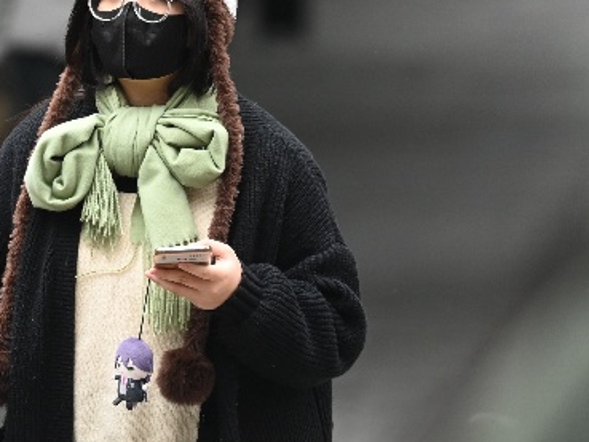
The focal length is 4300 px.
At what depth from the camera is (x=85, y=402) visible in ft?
21.5

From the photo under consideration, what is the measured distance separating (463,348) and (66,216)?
34.1ft

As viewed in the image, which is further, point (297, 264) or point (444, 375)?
point (444, 375)

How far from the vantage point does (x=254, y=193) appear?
6.58m

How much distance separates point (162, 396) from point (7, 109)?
12484 mm

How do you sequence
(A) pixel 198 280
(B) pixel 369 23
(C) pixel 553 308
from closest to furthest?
1. (C) pixel 553 308
2. (A) pixel 198 280
3. (B) pixel 369 23

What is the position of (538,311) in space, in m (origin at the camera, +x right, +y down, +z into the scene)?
(0.14, 0.05, 2.46)

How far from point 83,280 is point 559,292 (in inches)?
164

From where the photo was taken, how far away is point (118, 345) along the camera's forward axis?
6483mm

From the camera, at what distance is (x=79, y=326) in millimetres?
6564

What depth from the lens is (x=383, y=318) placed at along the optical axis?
59.6 feet

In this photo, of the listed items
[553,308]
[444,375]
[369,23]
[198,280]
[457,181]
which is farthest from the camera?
[369,23]

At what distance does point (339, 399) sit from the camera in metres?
15.7

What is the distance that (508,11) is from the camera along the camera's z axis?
1497 inches

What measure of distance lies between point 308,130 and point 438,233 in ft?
22.6

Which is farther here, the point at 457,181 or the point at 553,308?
the point at 457,181

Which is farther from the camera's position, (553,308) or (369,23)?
(369,23)

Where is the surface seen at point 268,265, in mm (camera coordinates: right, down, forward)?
(-38, 67, 6407)

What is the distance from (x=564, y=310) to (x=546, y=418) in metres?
0.07

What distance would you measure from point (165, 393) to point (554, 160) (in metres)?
18.5

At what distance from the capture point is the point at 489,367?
8.72 feet

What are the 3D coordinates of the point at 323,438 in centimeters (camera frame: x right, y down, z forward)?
(5, 35, 685)

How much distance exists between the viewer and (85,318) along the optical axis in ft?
21.5
